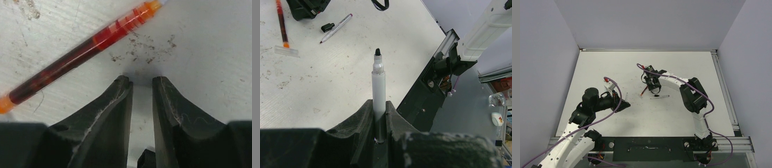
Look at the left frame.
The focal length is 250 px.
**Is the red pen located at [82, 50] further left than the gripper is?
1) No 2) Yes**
2

